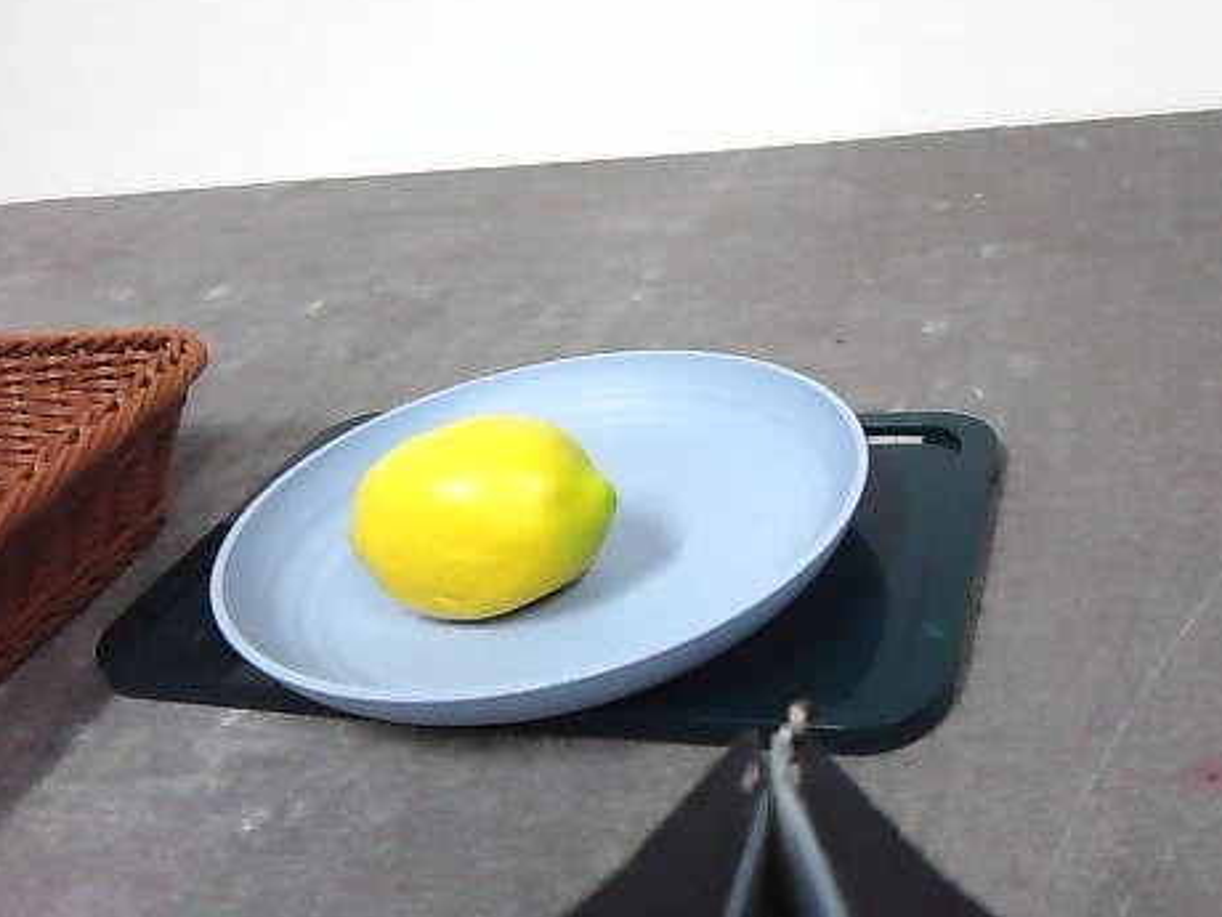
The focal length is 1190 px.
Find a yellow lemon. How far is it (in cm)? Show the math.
Position in the image: (482, 516)
Edge pixels: (370, 572), (591, 461)
Size in pixels = √((591 − 370)² + (572 − 461)²) = 247 px
Real size ≈ 7.1 cm
Depth = focal length × real size ÷ size in pixels = 1190 × 7.1 ÷ 247 = 34.2 cm
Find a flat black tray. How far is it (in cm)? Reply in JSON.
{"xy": [925, 564], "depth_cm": 35.7}
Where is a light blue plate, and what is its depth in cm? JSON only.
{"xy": [729, 466], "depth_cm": 40.8}
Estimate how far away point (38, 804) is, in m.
0.333
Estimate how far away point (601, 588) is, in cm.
36.8
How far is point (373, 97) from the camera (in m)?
0.798
